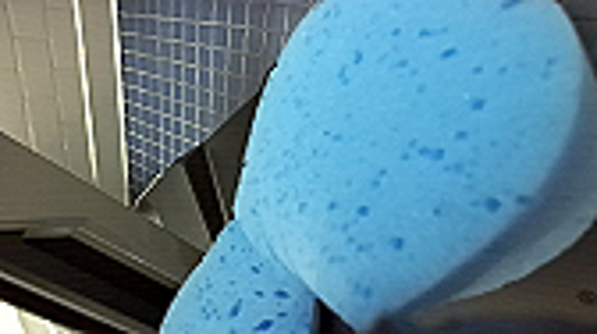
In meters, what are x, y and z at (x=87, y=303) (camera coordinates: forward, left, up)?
(0.216, 0.142, -0.094)

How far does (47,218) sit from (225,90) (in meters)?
0.608

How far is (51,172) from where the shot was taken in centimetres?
22.2

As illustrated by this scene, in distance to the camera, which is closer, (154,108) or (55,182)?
(55,182)

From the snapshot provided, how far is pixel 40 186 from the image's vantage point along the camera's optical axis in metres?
0.215

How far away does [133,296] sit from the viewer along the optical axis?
232 mm

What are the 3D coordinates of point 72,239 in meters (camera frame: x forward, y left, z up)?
(0.238, 0.168, -0.054)

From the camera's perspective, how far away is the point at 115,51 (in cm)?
100.4

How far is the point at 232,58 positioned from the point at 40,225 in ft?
1.998

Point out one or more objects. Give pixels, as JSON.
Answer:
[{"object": "sponge", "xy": [417, 154]}]

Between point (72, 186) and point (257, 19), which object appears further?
point (257, 19)

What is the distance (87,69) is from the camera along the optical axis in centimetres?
95.7

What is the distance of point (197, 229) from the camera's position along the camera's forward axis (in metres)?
0.479

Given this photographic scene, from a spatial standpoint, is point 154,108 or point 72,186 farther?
point 154,108

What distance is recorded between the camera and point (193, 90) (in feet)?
2.766

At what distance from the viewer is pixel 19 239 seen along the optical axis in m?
0.202

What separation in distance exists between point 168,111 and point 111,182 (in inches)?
16.11

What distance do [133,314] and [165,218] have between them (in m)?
0.317
